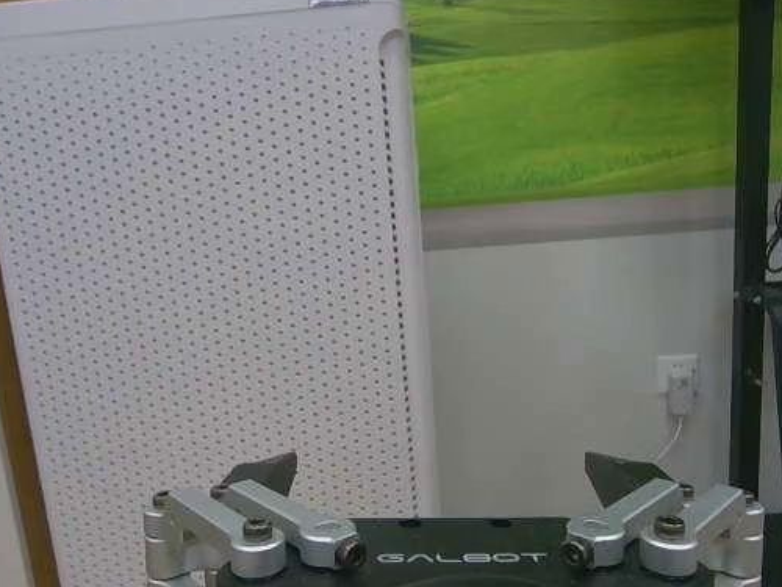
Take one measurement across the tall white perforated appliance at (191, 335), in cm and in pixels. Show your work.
True size ≈ 54.6 cm
Edges: (17, 354), (424, 312)
Size in pixels = √((424 - 17)² + (354 - 312)²) = 409 px
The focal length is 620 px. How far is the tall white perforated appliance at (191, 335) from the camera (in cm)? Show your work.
Distance from the camera = focal length × true size / size in pixels = 620 × 54.6 / 409 = 82.8 cm
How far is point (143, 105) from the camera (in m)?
0.747
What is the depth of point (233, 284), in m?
0.783
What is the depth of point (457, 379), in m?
1.342
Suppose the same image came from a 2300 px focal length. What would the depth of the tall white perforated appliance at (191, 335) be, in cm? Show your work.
Distance from the camera = focal length × true size / size in pixels = 2300 × 54.6 / 409 = 307.0 cm
